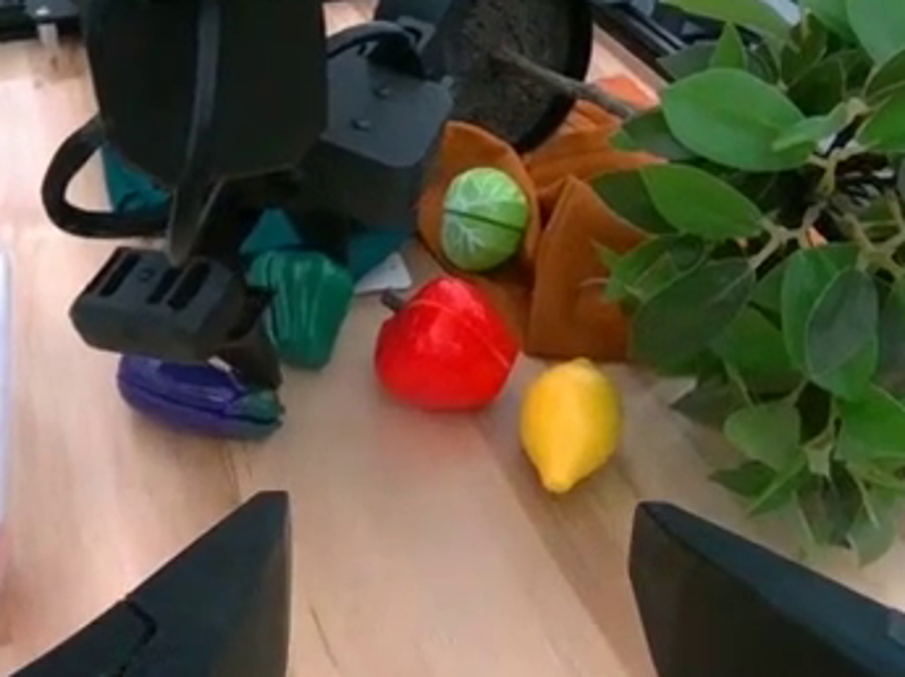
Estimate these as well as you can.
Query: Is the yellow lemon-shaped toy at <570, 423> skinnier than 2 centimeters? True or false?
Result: false
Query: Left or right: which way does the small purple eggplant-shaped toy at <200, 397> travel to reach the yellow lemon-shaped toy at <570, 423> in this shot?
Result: right
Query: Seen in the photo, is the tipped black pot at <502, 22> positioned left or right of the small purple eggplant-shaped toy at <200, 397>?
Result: right
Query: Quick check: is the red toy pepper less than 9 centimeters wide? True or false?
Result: true
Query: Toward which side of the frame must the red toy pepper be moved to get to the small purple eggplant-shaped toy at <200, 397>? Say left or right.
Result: left
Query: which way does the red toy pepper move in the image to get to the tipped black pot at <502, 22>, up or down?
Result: up
